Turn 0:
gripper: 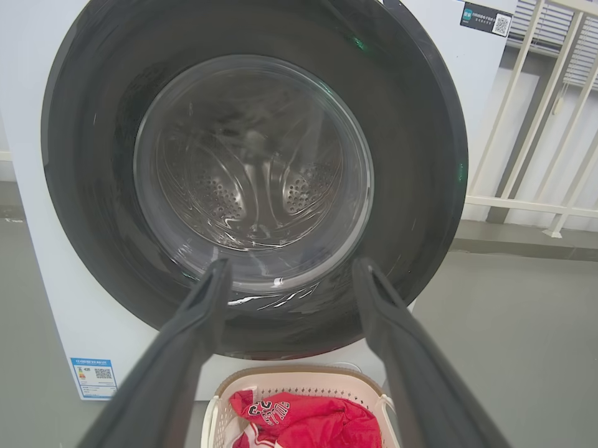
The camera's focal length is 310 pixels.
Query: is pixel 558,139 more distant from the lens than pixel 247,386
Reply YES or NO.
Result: YES
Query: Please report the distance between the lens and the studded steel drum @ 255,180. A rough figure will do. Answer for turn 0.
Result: 44 centimetres
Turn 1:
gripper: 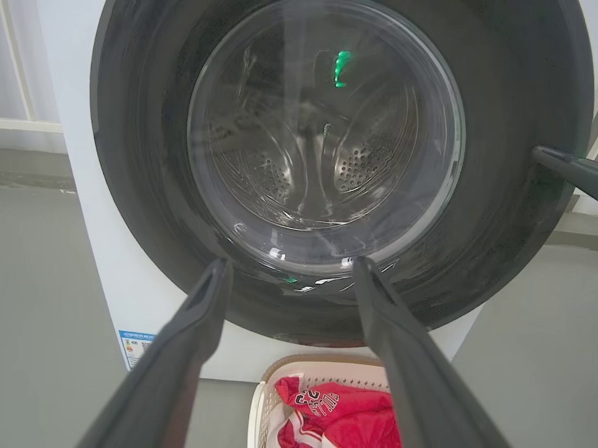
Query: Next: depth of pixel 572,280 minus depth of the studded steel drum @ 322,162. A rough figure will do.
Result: 63 centimetres
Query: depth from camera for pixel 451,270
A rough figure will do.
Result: 37 centimetres
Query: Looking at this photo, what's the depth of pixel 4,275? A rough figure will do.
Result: 75 centimetres
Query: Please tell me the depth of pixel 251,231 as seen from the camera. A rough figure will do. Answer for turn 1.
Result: 42 centimetres
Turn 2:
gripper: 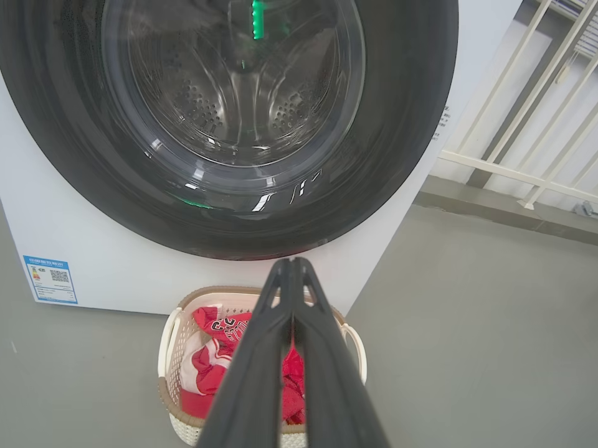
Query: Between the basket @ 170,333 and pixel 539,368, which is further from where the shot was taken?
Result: Pixel 539,368
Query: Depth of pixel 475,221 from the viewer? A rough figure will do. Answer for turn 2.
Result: 141 centimetres
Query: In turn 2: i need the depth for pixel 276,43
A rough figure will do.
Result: 36 centimetres
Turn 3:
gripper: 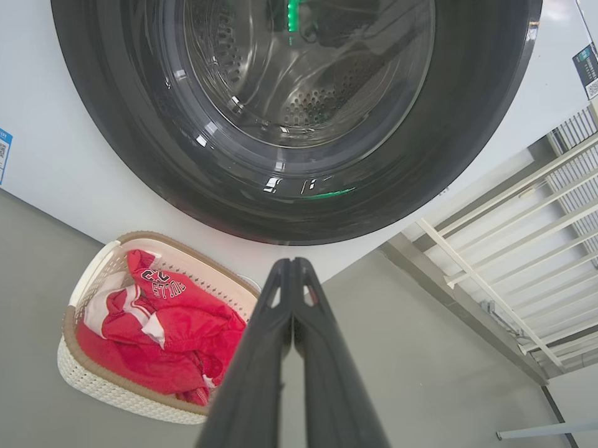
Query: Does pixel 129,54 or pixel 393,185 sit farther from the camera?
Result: Pixel 393,185
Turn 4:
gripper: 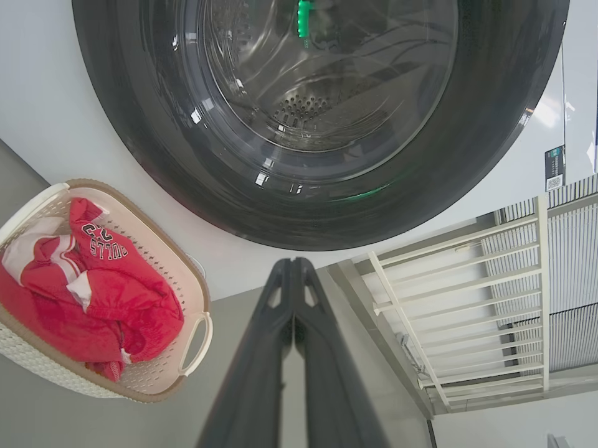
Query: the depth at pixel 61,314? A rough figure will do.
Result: 36 centimetres
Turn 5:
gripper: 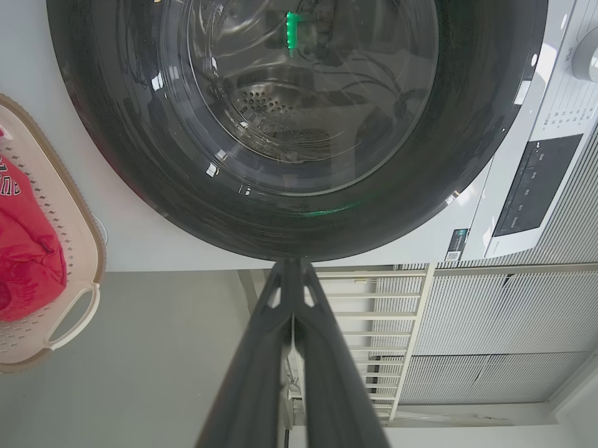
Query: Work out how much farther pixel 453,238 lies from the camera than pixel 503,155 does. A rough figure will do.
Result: 8 centimetres
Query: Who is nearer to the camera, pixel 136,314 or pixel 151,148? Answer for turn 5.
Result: Pixel 151,148
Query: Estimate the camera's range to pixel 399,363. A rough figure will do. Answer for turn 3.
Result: 102 centimetres
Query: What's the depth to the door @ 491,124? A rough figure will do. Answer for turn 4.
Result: 34 centimetres
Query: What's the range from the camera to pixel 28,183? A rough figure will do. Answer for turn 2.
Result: 38 centimetres
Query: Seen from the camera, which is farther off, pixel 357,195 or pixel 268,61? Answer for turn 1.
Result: Pixel 357,195
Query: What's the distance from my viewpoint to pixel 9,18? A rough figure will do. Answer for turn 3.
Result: 31 centimetres
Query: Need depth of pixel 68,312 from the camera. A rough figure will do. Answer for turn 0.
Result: 45 centimetres
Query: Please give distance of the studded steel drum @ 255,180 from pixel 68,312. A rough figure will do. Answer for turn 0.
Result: 35 centimetres
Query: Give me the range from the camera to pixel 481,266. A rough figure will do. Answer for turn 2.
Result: 108 centimetres
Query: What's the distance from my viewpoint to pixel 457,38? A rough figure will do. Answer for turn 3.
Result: 31 centimetres
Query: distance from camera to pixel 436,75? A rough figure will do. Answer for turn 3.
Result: 34 centimetres
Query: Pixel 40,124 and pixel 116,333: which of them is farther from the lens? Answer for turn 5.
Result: Pixel 116,333
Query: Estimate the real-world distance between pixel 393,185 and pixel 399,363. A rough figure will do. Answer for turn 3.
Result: 83 centimetres
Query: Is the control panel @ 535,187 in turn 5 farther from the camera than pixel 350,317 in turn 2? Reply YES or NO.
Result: NO
